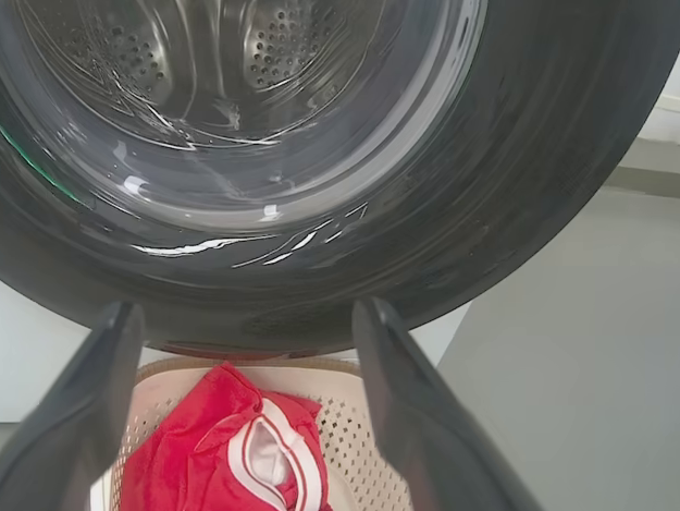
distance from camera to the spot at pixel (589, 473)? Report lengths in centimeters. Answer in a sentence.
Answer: The distance from the camera to the spot at pixel (589, 473) is 78.6 centimeters.
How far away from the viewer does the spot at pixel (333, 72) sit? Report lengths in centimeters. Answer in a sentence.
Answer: The camera depth at the spot at pixel (333, 72) is 44.0 centimeters.
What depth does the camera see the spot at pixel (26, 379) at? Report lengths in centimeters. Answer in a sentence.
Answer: From the viewpoint of this photo, the spot at pixel (26, 379) is 48.8 centimeters away.
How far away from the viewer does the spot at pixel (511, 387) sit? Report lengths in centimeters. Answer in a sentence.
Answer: The distance from the camera to the spot at pixel (511, 387) comes out to 87.5 centimeters.
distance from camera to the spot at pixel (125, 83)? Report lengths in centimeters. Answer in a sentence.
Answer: Measured from the camera, the spot at pixel (125, 83) is 40.5 centimeters away.
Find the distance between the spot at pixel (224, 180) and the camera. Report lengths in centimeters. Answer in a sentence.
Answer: In camera coordinates, the spot at pixel (224, 180) has a depth of 45.9 centimeters.
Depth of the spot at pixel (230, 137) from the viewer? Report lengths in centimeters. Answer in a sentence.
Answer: The camera sees the spot at pixel (230, 137) at a depth of 45.2 centimeters.
